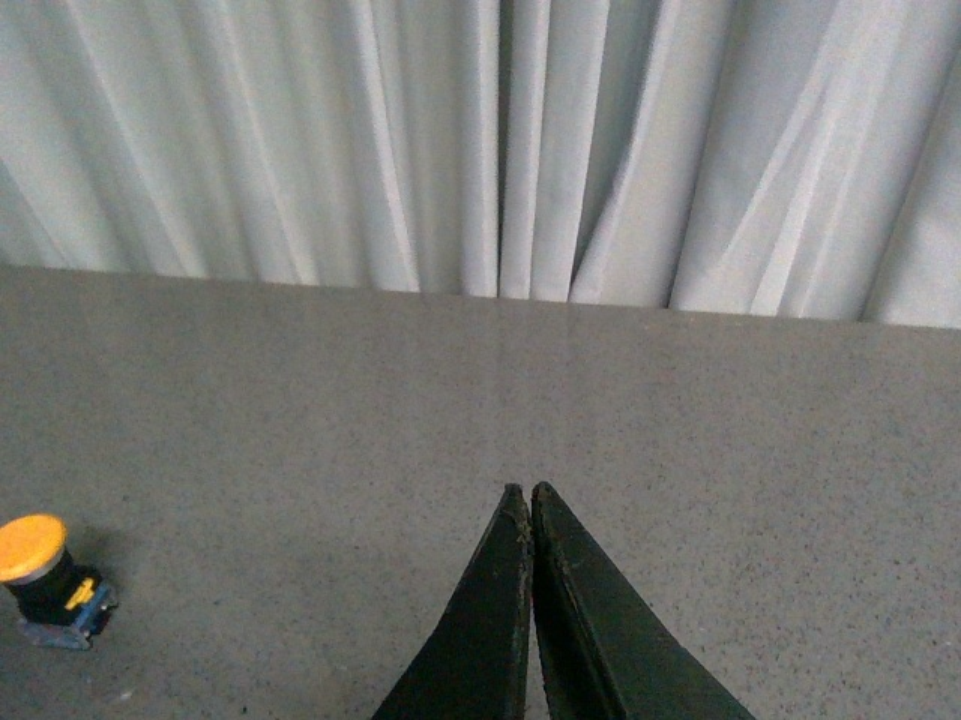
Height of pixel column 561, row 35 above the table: 9.8 inches
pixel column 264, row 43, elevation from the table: 9.5 inches
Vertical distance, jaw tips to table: 8.7 inches
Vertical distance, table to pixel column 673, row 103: 7.8 inches
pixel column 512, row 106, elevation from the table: 7.6 inches
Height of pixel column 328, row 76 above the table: 8.4 inches
